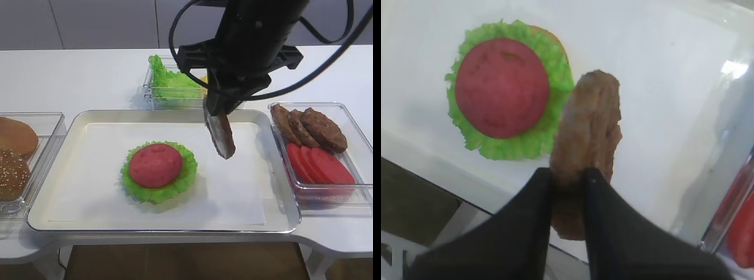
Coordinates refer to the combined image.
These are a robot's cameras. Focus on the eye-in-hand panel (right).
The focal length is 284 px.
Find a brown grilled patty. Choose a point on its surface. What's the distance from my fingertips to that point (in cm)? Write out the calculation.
Where the fingertips would meet: pixel (567, 189), depth ≈ 12.2 cm
Brown grilled patty: pixel (587, 140), depth ≈ 11.6 cm
Forward = object depth - fingertip depth = 11.6 - 12.2 = -0.6 cm
Right of the fingertips ≈ 0.8 cm
Down from the fingertips ≈ -2.1 cm
Distance = √(forward² + right² + down²) = √((-0.6)² + 0.8² + (-2.1)²) = 2.3 cm
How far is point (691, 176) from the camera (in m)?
0.25
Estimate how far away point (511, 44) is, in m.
0.24
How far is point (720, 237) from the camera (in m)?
0.21
